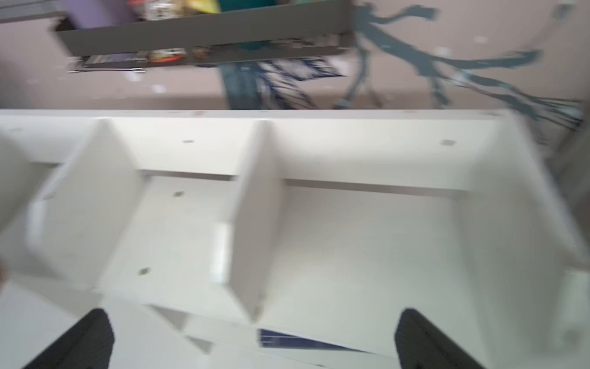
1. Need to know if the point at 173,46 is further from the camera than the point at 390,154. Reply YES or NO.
YES
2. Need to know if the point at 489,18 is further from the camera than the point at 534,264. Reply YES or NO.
YES
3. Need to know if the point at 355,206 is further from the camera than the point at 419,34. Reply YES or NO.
NO
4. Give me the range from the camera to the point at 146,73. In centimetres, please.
approx. 59.1 centimetres
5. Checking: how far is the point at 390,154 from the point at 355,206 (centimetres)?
approx. 7.1 centimetres
